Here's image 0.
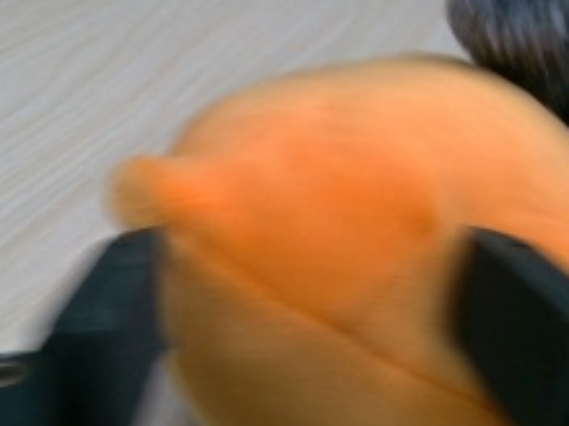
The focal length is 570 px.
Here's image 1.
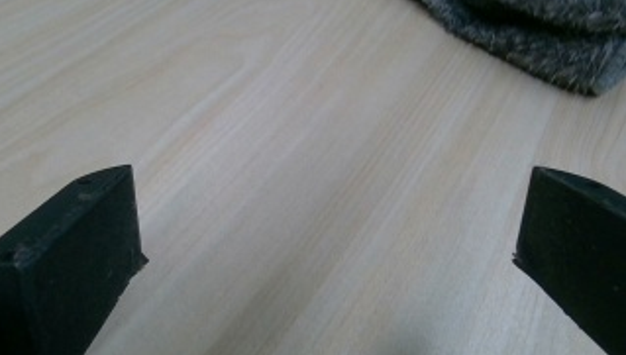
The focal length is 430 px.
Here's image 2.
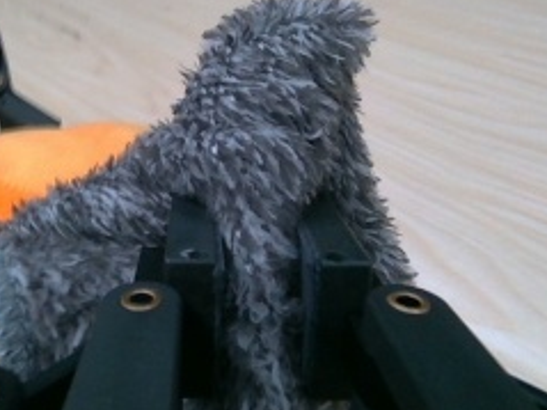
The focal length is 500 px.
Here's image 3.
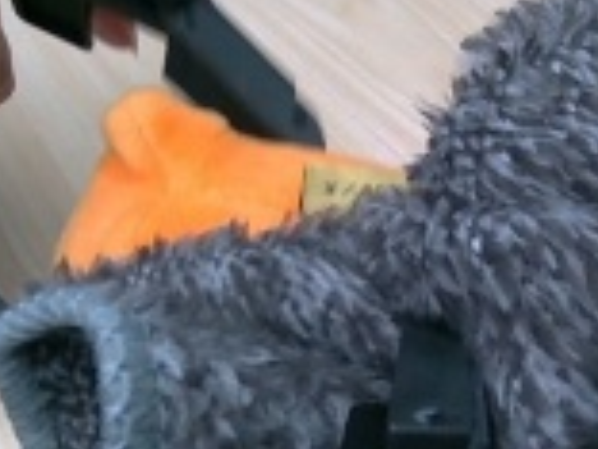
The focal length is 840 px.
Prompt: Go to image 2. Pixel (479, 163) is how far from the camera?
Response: 281mm from the camera.

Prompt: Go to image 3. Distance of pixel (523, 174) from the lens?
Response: I'd estimate 84mm.

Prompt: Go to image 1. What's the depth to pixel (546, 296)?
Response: 139mm.

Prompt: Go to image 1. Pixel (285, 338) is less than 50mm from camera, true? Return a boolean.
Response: False

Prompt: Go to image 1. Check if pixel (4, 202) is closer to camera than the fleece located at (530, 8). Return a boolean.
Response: True

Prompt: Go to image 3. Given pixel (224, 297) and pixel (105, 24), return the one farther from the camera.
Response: I think pixel (105, 24).

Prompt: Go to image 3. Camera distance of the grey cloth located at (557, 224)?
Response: I'd estimate 81mm.

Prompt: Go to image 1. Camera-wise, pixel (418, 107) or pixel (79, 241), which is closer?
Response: Going with pixel (79, 241).

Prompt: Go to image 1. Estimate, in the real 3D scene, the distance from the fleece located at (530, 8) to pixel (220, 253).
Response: Looks like 161mm.

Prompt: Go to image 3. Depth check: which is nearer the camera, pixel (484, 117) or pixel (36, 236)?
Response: Should be pixel (484, 117).

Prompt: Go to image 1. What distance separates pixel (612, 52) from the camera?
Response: Roughly 178mm.

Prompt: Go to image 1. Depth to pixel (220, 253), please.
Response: Somewhere near 137mm.

